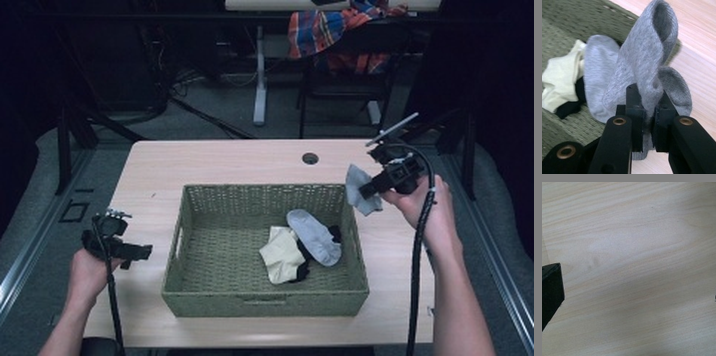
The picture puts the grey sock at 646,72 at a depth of 8.4 centimetres.
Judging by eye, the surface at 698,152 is 5.4 centimetres from the camera.
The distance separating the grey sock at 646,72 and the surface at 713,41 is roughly 28.9 centimetres.
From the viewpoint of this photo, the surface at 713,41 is 31.1 centimetres away.
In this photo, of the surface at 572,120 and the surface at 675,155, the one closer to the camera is the surface at 675,155.
